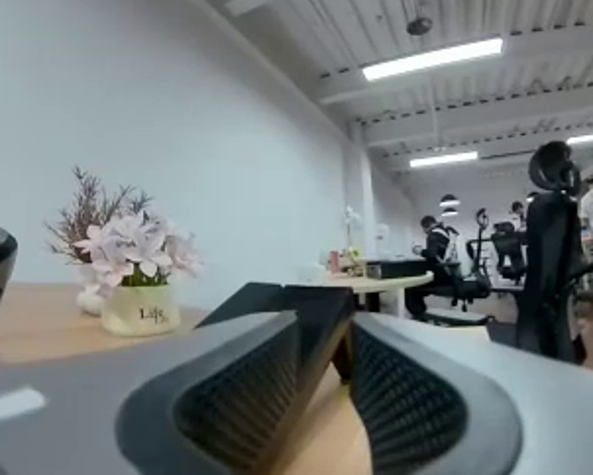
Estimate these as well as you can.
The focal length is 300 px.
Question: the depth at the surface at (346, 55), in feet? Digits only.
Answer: 9.2

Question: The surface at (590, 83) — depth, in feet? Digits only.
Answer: 8.8

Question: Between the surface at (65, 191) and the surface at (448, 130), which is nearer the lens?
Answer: surface at (65, 191)

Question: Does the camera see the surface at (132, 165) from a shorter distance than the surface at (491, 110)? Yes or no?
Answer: Yes

